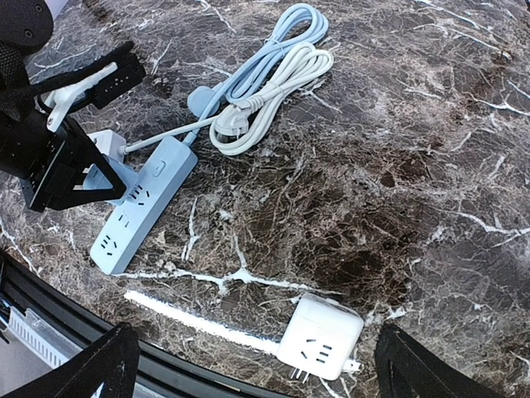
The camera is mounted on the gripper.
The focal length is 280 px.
If someone said the white cube plug adapter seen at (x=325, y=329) is nearer the camera than the white power strip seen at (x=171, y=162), would they be wrong or right?
Answer: right
To correct an aim that landed on the white power strip when the white cube plug adapter was the target, which way in the image should it move, left or right?
Answer: right
If the white power strip slid sideways at a constant speed, which way, left or right, would get it out of the photo sooner?
Answer: left
Towing the white cube plug adapter and the white power strip away from the lens together, is the white cube plug adapter the trailing one?
Answer: yes
